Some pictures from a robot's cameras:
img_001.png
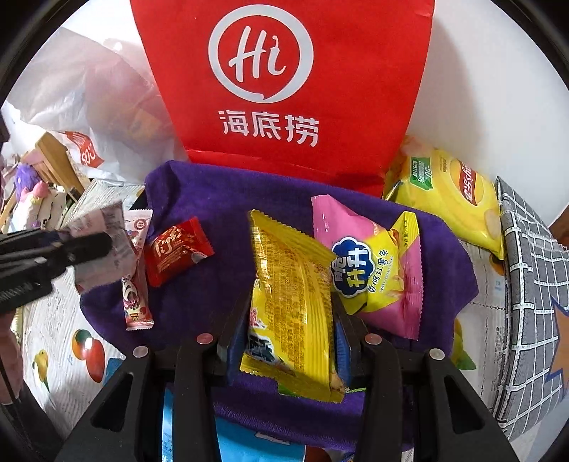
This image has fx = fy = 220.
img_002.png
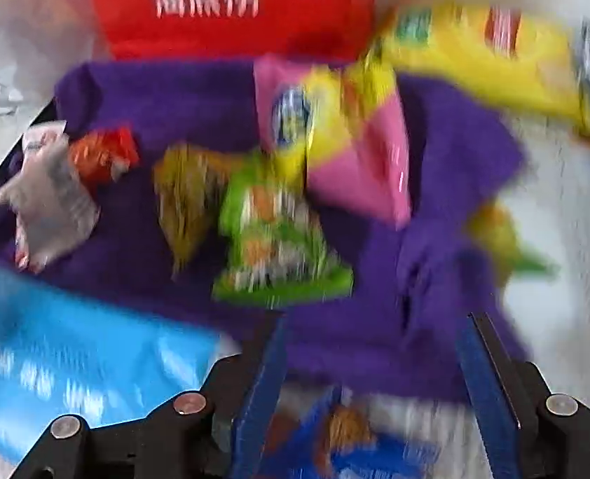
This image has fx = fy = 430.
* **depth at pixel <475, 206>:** 23 cm
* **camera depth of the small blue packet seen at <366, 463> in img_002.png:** 17 cm
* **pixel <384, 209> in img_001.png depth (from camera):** 19 cm
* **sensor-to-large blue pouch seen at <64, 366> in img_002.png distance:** 16 cm
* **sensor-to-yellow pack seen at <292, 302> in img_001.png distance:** 8 cm
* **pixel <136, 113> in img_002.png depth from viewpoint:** 34 cm
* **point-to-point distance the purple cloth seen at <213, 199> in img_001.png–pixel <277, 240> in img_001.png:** 17 cm
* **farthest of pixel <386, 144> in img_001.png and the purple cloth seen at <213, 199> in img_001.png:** the purple cloth seen at <213, 199> in img_001.png
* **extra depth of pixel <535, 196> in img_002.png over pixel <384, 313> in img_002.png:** 4 cm
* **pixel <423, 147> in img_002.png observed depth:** 25 cm
